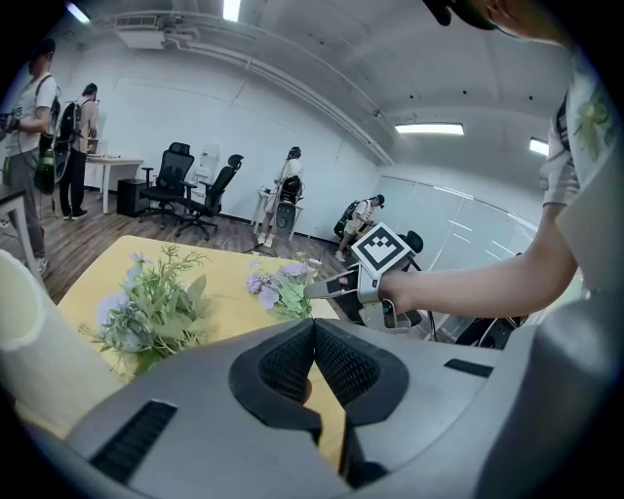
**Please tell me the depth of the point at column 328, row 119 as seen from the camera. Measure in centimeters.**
291.8

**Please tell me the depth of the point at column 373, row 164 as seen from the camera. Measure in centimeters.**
402.8

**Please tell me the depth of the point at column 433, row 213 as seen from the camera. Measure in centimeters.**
283.8

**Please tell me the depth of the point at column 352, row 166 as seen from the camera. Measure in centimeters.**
373.1

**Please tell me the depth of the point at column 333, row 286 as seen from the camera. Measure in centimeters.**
24.3

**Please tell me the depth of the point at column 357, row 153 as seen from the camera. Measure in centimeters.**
363.9

